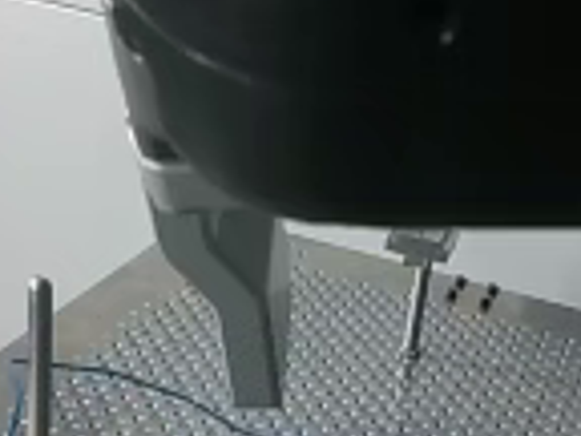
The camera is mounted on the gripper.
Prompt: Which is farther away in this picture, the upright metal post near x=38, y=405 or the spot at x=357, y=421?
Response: In this photo, of the upright metal post near x=38, y=405 and the spot at x=357, y=421, the more distant one is the spot at x=357, y=421.

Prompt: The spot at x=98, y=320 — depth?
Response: The estimated depth of the spot at x=98, y=320 from the camera is 925 mm.

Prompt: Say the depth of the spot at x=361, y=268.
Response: The depth at the spot at x=361, y=268 is 1060 mm.

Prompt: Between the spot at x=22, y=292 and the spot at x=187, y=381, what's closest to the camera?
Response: Between the spot at x=22, y=292 and the spot at x=187, y=381, the lens is nearest to the spot at x=187, y=381.

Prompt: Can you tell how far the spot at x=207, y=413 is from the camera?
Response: The depth at the spot at x=207, y=413 is 820 mm.

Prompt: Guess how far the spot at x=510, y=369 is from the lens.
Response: The range from the camera to the spot at x=510, y=369 is 922 mm.

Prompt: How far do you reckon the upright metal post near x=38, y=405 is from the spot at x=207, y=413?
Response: The distance separating the upright metal post near x=38, y=405 and the spot at x=207, y=413 is roughly 184 mm.

